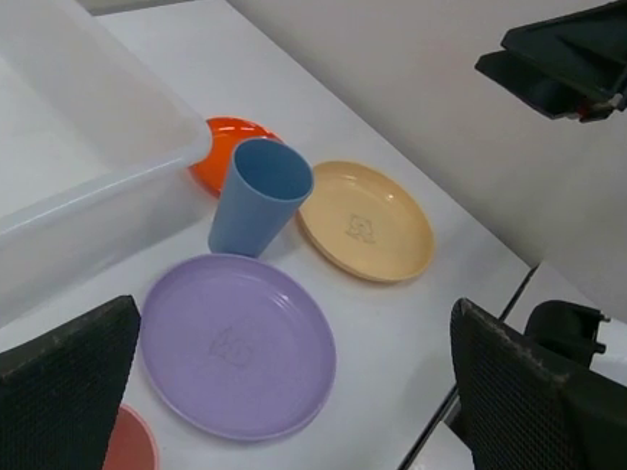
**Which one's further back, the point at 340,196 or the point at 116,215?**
the point at 340,196

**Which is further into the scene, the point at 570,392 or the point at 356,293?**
the point at 356,293

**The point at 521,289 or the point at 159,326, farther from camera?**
the point at 521,289

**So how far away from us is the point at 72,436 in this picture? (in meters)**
0.109 m

